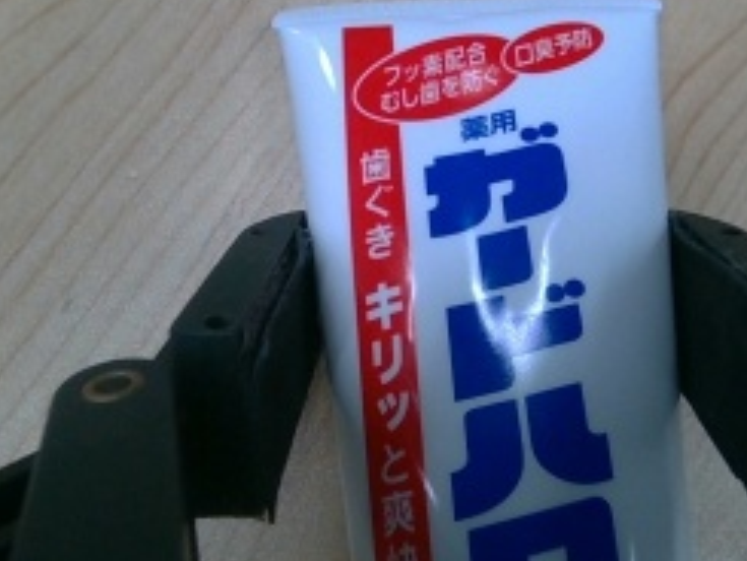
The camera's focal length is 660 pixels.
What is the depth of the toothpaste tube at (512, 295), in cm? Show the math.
Real size ≈ 4.2 cm
Edge pixels: (325, 306), (669, 286)
Size in pixels = √((669 − 325)² + (306 − 286)²) = 345 px
Distance = focal length × real size ÷ size in pixels = 660 × 4.2 ÷ 345 = 8.0 cm
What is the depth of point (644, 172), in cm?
9.5
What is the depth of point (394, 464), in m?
0.081
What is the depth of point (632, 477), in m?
0.081
